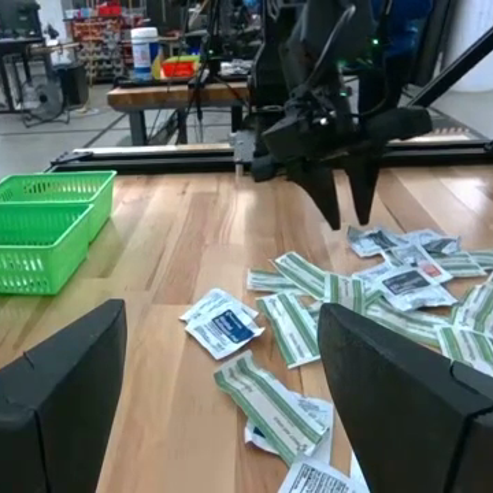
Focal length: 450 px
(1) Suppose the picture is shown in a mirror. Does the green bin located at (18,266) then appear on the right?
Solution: Yes.
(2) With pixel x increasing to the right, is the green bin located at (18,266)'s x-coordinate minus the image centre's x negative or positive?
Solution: Negative.
